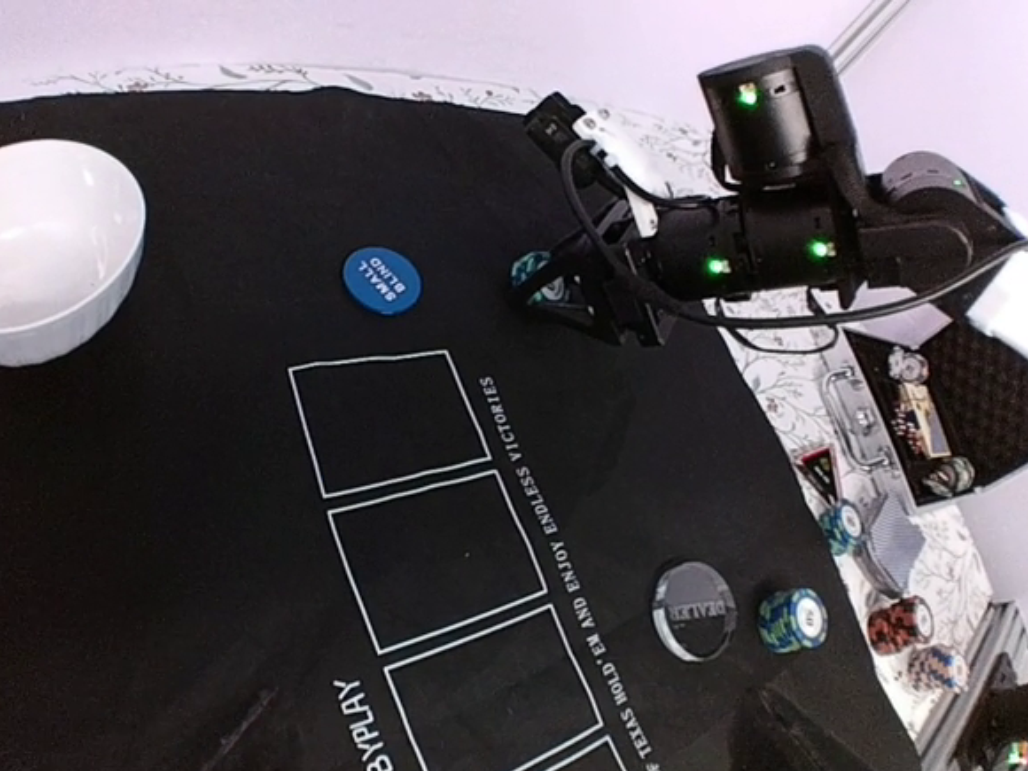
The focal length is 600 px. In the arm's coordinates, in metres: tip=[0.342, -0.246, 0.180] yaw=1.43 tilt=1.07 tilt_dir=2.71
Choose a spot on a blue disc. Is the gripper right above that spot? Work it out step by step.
Blue disc: at (383, 282)
Spot straight below the gripper: (330, 730)
Error right in the picture ~ -0.002 m
Error up in the picture ~ 0.245 m
Picture right, in the arm's axes = (cos(yaw), sin(yaw)) = (cos(1.43), sin(1.43)) = (0.140, 0.990)
Picture up, in the arm's axes = (-sin(yaw), cos(yaw)) = (-0.990, 0.140)
Move = error right * picture right + error up * picture up = -0.002 * (0.140, 0.990) + 0.245 * (-0.990, 0.140) = (-0.243, 0.032) m
New position = tip + move = (0.342, -0.246) + (-0.243, 0.032) = (0.099, -0.214) m
Distance to move = sqrt((-0.243)**2 + 0.032**2) = 0.245 m
Lined up (within 0.02 m)? 0.245 >= 0.02, so no
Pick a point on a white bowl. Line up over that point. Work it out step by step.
White bowl: at (48, 211)
Spot straight below the gripper: (330, 730)
Error right in the picture ~ -0.191 m
Error up in the picture ~ 0.201 m
Picture right, in the arm's axes = (cos(yaw), sin(yaw)) = (cos(1.43), sin(1.43)) = (0.140, 0.990)
Picture up, in the arm's axes = (-sin(yaw), cos(yaw)) = (-0.990, 0.140)
Move = error right * picture right + error up * picture up = -0.191 * (0.140, 0.990) + 0.201 * (-0.990, 0.140) = (-0.226, -0.161) m
New position = tip + move = (0.342, -0.246) + (-0.226, -0.161) = (0.116, -0.407) m
Distance to move = sqrt((-0.226)**2 + (-0.161)**2) = 0.277 m
Lined up already (within 0.02 m)? 0.277 >= 0.02, so no
